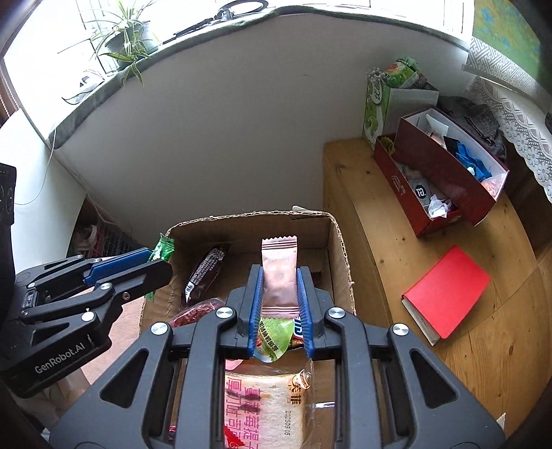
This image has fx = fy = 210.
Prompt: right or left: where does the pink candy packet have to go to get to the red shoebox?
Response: right

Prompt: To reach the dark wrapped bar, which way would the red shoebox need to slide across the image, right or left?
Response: left

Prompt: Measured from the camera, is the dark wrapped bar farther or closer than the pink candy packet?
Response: farther

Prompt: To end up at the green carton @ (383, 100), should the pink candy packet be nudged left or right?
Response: right

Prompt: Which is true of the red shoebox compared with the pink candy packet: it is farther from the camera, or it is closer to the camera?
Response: farther

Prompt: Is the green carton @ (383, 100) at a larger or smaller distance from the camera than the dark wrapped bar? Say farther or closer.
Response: farther

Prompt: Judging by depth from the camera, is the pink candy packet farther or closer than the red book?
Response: closer

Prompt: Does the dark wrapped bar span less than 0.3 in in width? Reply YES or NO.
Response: NO

